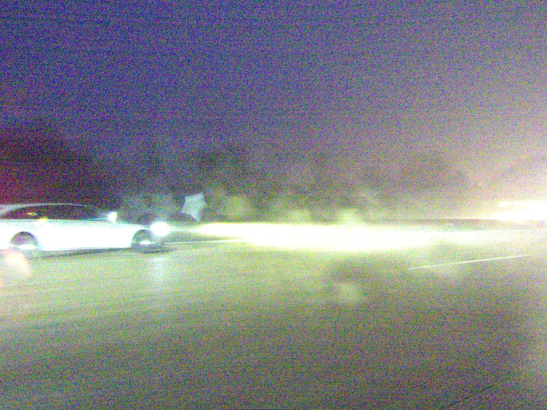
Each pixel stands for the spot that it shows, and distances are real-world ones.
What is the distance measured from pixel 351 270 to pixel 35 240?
820 centimetres

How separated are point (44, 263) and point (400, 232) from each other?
59.4 feet

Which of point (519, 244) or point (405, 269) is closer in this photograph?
point (405, 269)

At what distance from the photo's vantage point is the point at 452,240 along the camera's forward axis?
15.1 metres

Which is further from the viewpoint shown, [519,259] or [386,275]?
[519,259]

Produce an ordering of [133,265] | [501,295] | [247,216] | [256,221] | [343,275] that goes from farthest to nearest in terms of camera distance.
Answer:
[247,216] > [256,221] > [133,265] > [343,275] > [501,295]

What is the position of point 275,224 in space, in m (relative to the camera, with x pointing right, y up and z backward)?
(0.09, -0.93, -16.77)

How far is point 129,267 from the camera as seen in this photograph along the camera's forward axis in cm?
764

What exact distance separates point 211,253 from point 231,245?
2051mm

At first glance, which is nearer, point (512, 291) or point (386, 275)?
point (512, 291)

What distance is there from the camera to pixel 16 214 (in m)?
8.61

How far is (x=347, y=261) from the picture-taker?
361 inches

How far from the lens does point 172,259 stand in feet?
28.7

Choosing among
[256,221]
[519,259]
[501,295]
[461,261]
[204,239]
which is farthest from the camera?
[256,221]

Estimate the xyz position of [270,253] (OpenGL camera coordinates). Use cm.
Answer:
(-10, -142, -1040)

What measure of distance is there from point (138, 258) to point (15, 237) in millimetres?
3160

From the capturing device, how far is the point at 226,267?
7967 mm

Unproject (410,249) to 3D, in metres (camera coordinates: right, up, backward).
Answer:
(4.77, -1.50, -11.85)

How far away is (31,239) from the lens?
8.75m

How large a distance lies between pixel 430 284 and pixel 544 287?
91.2 inches

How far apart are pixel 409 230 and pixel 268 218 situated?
994 centimetres

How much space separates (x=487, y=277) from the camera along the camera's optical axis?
24.8 ft

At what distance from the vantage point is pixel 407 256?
10324 millimetres
